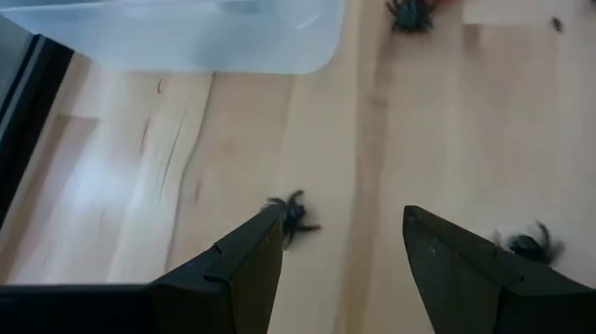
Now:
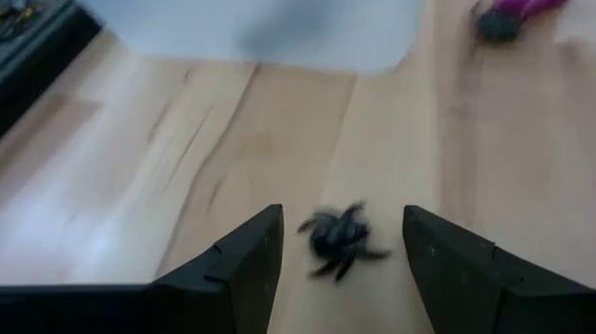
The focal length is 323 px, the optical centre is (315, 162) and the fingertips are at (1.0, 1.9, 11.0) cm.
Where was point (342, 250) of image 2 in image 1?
[290, 226]
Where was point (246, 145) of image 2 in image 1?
[215, 149]
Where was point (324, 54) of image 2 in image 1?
[265, 61]
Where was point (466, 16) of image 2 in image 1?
[384, 5]
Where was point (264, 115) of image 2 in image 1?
[225, 121]
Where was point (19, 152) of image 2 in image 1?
[45, 172]
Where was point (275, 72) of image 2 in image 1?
[229, 76]
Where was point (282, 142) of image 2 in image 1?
[241, 144]
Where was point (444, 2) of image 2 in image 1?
out of view
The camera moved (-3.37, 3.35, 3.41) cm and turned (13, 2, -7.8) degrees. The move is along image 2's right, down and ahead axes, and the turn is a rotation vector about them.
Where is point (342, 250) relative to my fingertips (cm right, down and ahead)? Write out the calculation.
Match in image 1: (290, 226)
Lens distortion: small
Corrected for the turn = (290, 226) rotated by (-13, -2, 7.8) degrees = (262, 302)
Disparity in x = 262 − 342 = -80 px
Pixels from centre = 262 − 315 = -53 px
Depth = (focal length × move right − pixels from centre × move ahead) / disparity = (323 × (-3.37) − (-53) × 3.41) / (-80) = (-1088.51 − (-180.73)) / (-80) = -907.78 / (-80) = 11.3 cm
Right of the camera = (x − centre x) × depth / focal length = (342 − 315) × 11.3 / 323 = 0.9 cm
Down from the camera = (y − centre y) × depth / focal length = (250 − 162) × 11.3 / 323 = 3.1 cm
Offset = (right, down, depth) − fingertips = (0.9, 3.1, 11.3) − (1.0, 1.9, 11.0) = (-0.1, 1.2, 0.3) cm
Is that point where the fingertips would close? maybe
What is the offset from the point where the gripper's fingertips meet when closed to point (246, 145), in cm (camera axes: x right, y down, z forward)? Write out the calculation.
Match in image 1: (215, 149)
Lens distortion: small
Corrected for the turn = (215, 149) rotated by (-13, -2, 7.8) degrees = (199, 208)
Disparity in y = 208 − 145 = 63 px
Pixels from centre = 208 − 162 = 46 px
Depth = (focal length × move down − pixels from centre × move ahead) / disparity = (323 × 3.35 − 46 × 3.41) / 63 = (1082.05 − 156.86) / 63 = 925.19 / 63 = 14.7 cm
Right of the camera = (x − centre x) × depth / focal length = (246 − 315) × 14.7 / 323 = -3.1 cm
Down from the camera = (y − centre y) × depth / focal length = (145 − 162) × 14.7 / 323 = -0.8 cm
Offset = (right, down, depth) − fingertips = (-3.1, -0.8, 14.7) − (1.0, 1.9, 11.0) = (-4.1, -2.7, 3.7) cm
Is that point where the fingertips would close? no
